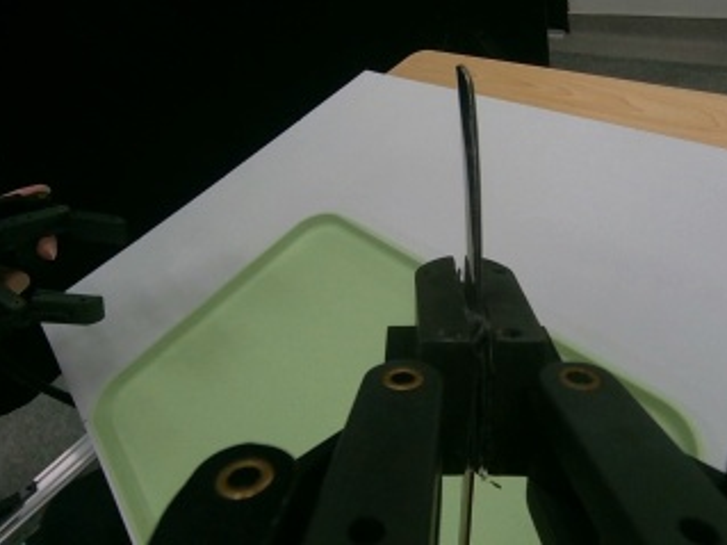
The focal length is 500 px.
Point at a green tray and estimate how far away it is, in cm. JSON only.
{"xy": [281, 350], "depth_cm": 39.4}
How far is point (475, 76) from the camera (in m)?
0.626
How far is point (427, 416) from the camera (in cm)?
6.4
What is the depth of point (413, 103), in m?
0.583
